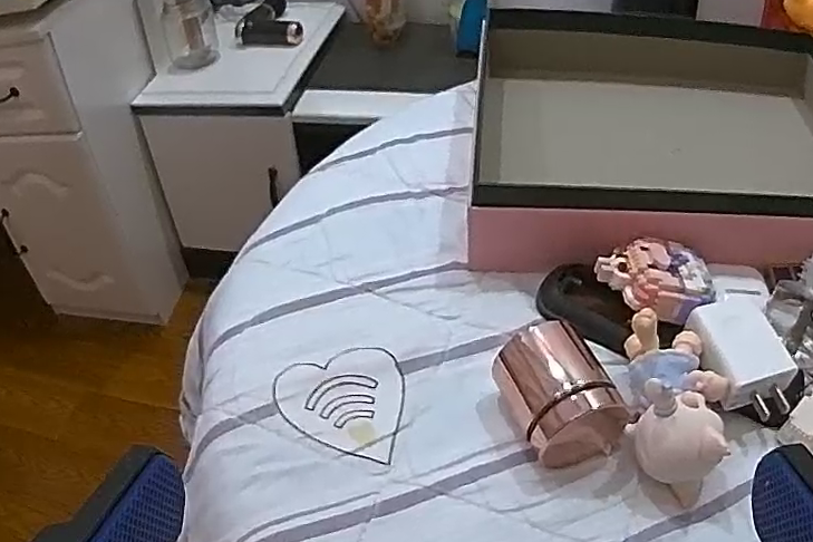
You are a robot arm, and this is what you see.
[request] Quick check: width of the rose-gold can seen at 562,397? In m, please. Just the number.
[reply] 0.046
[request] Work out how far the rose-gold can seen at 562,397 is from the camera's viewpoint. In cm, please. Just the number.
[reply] 28.5
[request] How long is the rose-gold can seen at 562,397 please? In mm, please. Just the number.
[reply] 67
